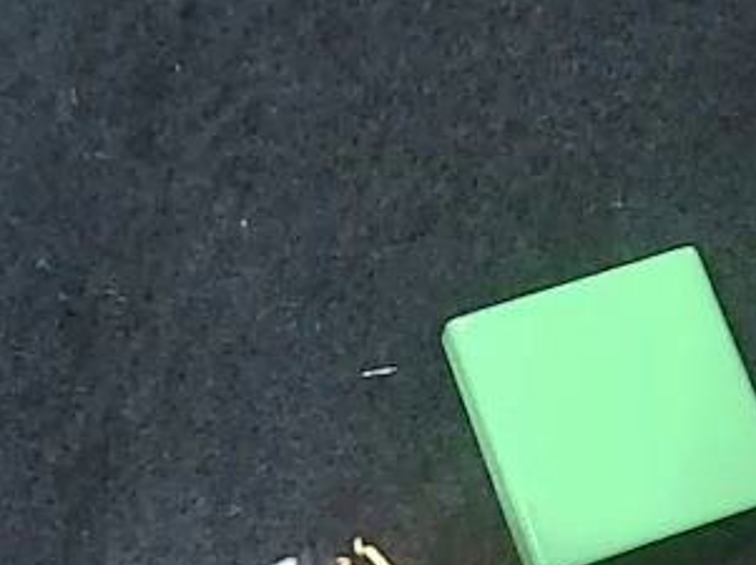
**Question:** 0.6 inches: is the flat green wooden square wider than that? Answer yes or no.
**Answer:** yes

